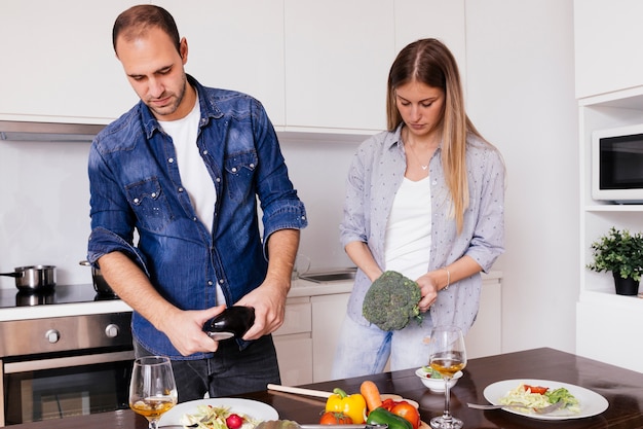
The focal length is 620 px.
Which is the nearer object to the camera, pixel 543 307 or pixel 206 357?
pixel 206 357

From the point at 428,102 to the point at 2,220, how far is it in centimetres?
203

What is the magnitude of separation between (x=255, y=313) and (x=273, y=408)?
28cm

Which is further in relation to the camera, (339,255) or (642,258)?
(339,255)

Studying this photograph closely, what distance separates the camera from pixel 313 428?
1.08 metres

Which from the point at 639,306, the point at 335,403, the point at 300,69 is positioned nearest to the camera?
the point at 335,403

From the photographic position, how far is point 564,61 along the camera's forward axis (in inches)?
116

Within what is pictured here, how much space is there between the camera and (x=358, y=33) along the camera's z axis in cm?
303

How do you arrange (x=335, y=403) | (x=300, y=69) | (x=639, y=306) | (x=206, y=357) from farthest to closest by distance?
(x=300, y=69) > (x=639, y=306) > (x=206, y=357) > (x=335, y=403)

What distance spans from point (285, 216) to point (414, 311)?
0.45m

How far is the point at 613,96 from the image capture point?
2.38 meters

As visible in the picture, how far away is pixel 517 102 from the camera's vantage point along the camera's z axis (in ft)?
10.5

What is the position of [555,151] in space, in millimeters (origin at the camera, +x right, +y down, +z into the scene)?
(1127, -302, 3008)

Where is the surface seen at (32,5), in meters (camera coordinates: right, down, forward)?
(-1.16, -0.83, 2.50)

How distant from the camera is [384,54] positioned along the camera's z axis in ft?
10.2

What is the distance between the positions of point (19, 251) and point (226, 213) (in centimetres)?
165

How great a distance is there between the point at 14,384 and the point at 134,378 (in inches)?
59.2

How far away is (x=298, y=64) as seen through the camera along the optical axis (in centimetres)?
291

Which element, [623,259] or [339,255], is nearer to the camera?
[623,259]

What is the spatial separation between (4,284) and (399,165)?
191cm

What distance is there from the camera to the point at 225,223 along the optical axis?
1659 mm

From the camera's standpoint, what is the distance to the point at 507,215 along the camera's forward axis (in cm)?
329

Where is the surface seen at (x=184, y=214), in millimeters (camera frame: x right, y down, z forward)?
(-361, 0, 1643)
